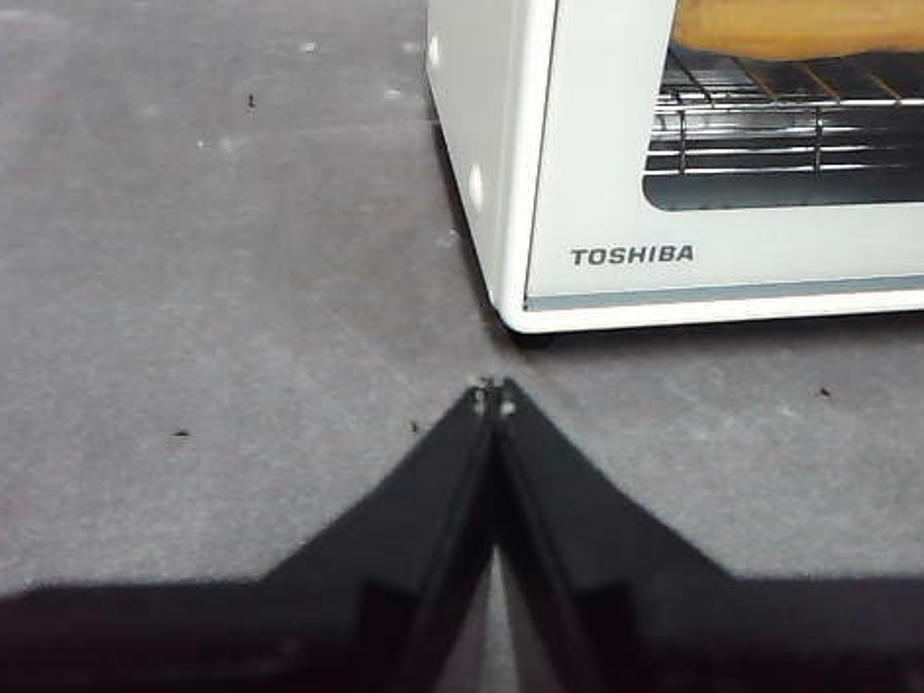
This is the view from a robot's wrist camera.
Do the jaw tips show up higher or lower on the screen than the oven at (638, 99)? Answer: lower
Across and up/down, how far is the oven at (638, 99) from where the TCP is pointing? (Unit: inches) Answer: right 1.6, up 0.7
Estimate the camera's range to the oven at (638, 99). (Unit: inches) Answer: 9.9
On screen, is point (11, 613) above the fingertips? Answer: no
